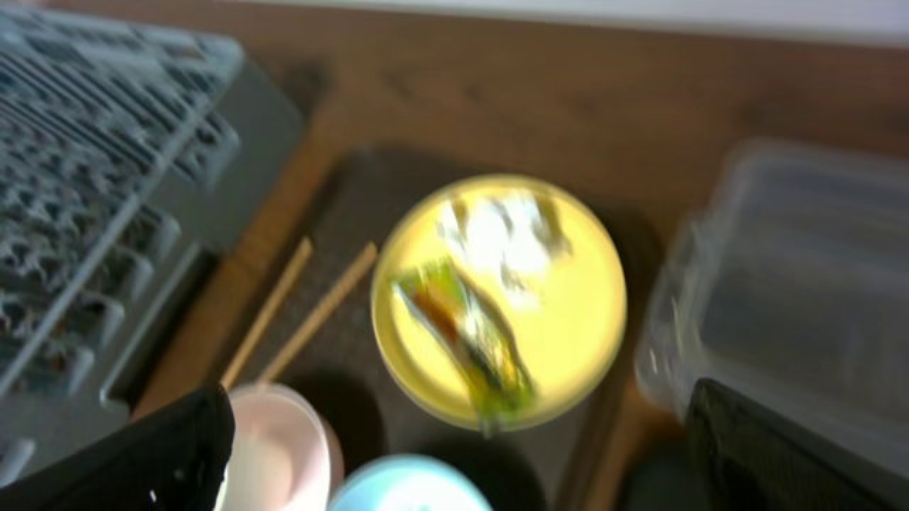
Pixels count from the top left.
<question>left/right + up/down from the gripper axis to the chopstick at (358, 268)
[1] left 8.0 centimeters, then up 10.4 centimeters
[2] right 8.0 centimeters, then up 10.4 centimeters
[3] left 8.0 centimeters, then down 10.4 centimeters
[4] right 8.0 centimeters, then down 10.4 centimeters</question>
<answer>[3]</answer>
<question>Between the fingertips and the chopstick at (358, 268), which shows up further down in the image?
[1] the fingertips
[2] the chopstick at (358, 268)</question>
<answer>[1]</answer>
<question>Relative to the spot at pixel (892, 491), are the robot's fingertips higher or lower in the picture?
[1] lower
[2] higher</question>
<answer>[2]</answer>
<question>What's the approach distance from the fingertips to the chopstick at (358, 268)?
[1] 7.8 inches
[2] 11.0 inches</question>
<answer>[2]</answer>
